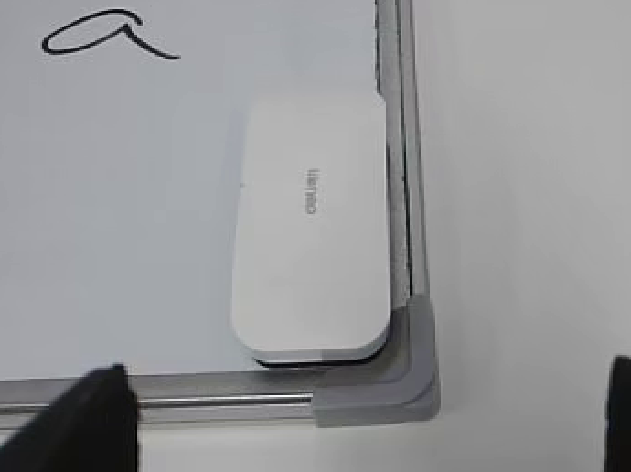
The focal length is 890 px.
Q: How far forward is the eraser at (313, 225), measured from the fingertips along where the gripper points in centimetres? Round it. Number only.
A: 22
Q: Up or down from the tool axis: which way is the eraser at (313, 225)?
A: down
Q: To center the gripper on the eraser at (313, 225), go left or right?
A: left
